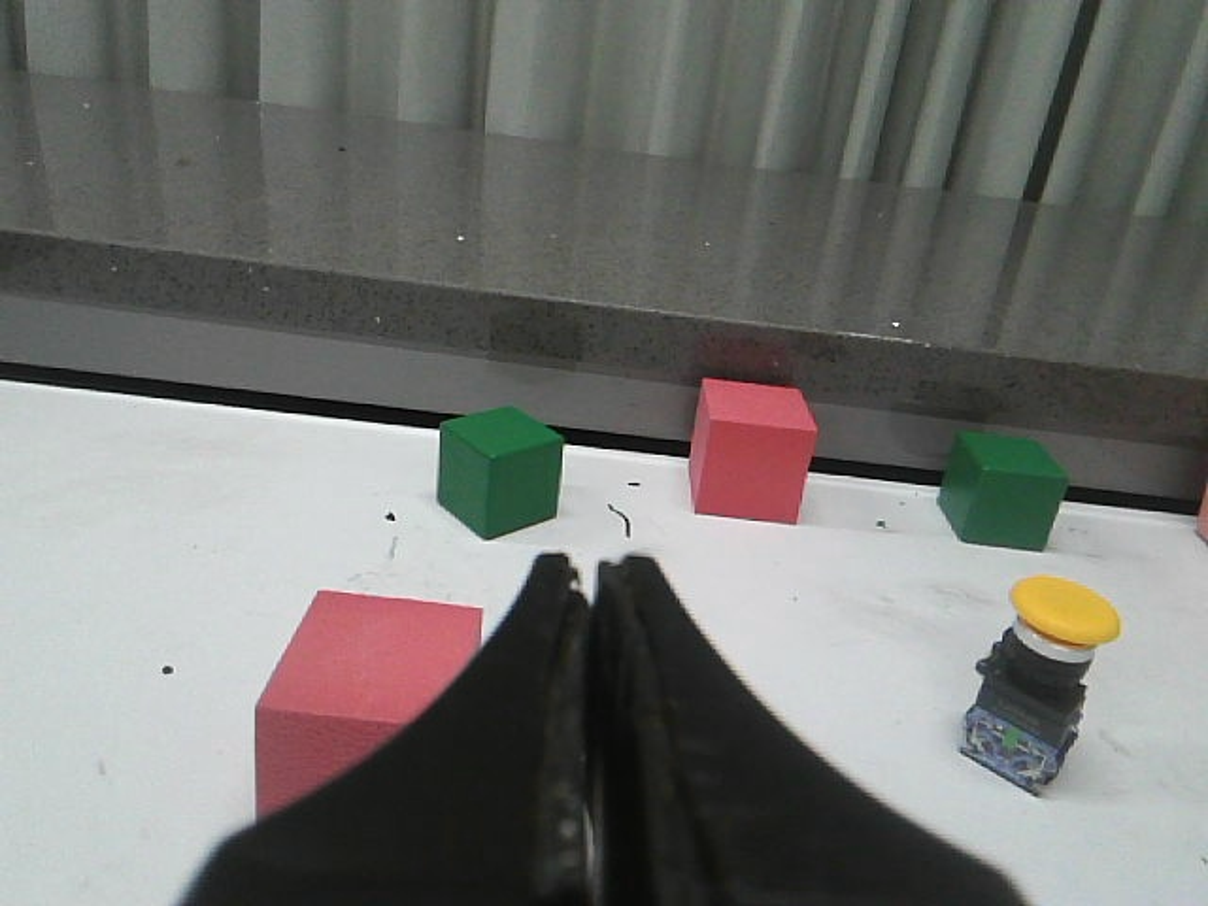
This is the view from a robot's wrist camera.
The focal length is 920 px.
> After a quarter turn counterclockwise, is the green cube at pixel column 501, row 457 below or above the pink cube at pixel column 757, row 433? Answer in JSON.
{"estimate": "below"}
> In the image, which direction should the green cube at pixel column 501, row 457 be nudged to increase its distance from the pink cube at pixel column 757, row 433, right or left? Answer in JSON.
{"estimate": "left"}
